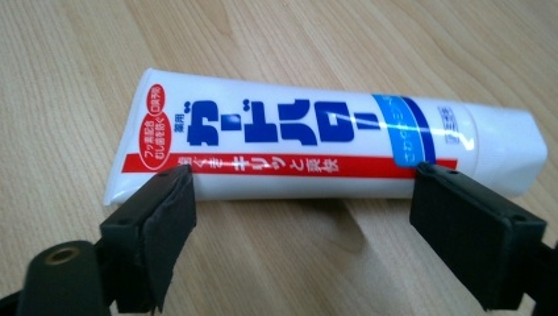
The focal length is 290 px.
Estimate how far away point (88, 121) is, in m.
0.120
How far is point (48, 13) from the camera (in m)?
0.137
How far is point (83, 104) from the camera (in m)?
0.123
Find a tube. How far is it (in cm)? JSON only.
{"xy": [274, 141], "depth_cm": 8.9}
